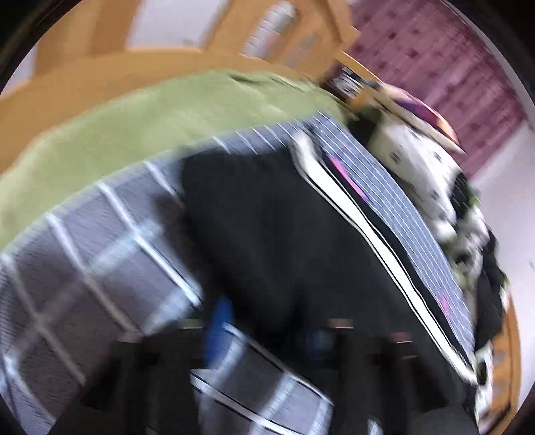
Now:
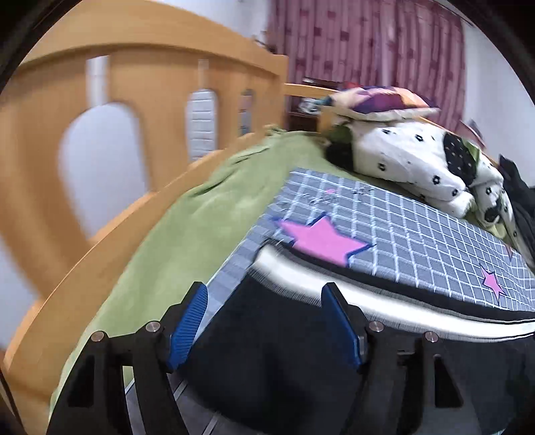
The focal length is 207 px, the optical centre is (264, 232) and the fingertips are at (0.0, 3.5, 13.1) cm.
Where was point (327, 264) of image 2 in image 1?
[345, 184]
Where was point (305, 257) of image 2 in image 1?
[331, 168]
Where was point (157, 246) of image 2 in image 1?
[185, 90]
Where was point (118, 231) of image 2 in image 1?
[151, 56]
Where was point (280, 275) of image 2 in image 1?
[306, 165]
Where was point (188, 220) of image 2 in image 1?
[221, 89]
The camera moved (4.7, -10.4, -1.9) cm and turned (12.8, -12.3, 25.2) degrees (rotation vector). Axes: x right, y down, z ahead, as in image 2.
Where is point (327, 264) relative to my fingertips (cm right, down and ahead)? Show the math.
Match in image 1: (345, 184)
Lens distortion: too large to triangulate
Depth by eye ~ 26.2 cm
Right of the camera ~ 8.3 cm
Down from the camera ~ 4.1 cm
From the fingertips = (right, down, depth) - fingertips = (8.3, 4.1, 26.2) - (0.0, 3.5, 13.1) = (8.3, 0.6, 13.1) cm
Is that point where the fingertips would close? no
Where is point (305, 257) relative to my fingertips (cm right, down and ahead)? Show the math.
Match in image 1: (331, 168)
Lens distortion: too large to triangulate
Depth by eye ~ 26.3 cm
Right of the camera = (x - centre x) * depth / focal length = (305 - 264) * 26.3 / 207 = 5.2 cm
Down from the camera = (y - centre y) * depth / focal length = (257 - 232) * 26.3 / 207 = 3.2 cm
From the fingertips = (right, down, depth) - fingertips = (5.2, 3.2, 26.3) - (0.0, 3.5, 13.1) = (5.2, -0.3, 13.2) cm
Is that point where the fingertips would close? no
